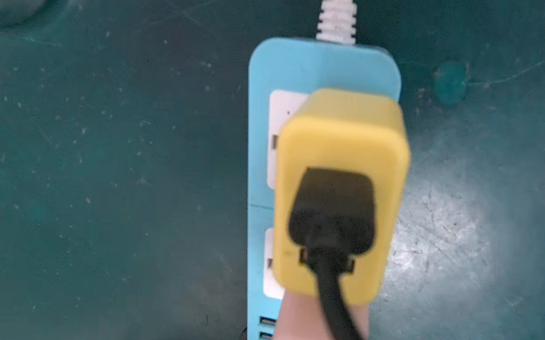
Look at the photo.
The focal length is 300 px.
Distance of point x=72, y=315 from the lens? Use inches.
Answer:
9.1
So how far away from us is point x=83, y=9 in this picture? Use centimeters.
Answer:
15.5
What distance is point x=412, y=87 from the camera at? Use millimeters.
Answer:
121
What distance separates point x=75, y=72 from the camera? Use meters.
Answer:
0.166
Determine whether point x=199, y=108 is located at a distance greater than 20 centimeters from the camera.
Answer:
No.
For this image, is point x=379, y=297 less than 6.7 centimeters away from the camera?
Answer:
No.
